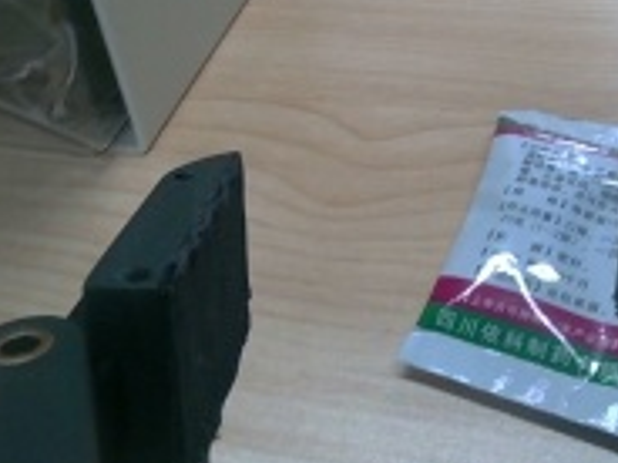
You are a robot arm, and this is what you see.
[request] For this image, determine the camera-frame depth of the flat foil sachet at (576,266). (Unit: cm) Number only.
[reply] 16.1
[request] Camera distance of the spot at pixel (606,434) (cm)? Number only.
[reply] 14.6
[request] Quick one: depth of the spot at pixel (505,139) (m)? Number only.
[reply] 0.185
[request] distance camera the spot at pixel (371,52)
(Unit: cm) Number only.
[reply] 23.5
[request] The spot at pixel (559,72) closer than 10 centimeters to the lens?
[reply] No
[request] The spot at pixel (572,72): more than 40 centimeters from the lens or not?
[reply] No
